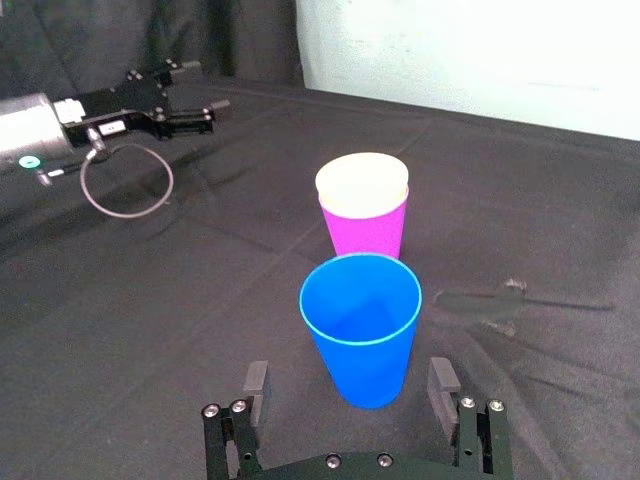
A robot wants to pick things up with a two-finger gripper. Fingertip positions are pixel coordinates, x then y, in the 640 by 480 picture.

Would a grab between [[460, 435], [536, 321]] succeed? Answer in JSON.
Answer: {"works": false, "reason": "misses"}

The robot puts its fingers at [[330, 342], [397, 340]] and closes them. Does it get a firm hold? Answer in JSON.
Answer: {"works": false, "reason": "too_narrow"}

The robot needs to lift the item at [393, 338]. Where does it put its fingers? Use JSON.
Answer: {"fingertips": [[289, 334], [438, 320]]}

